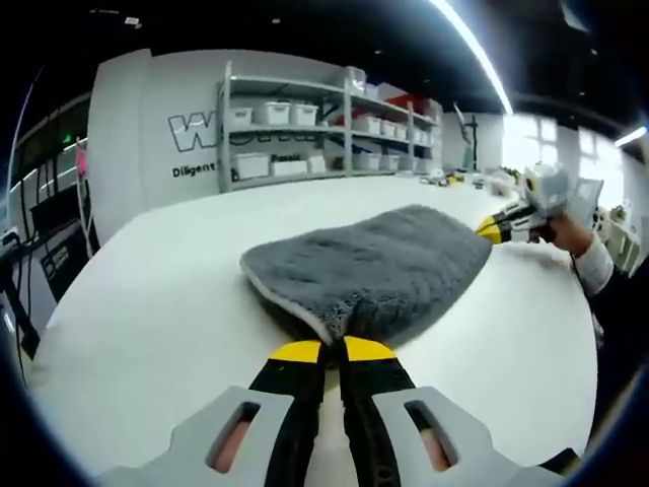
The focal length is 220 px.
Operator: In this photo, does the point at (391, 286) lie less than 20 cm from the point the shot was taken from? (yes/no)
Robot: Yes
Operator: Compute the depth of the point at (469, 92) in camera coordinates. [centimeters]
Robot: The depth of the point at (469, 92) is 313.5 cm.
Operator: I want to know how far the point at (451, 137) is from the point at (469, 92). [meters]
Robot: Going straight from the point at (451, 137) to the point at (469, 92) covers 1.361 m.
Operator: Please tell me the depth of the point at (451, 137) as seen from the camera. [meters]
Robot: The camera sees the point at (451, 137) at a depth of 4.309 m.
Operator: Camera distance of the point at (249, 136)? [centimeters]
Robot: Along the camera's viewing axis, the point at (249, 136) is 235.0 cm out.
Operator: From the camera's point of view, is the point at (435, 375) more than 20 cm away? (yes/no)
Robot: No
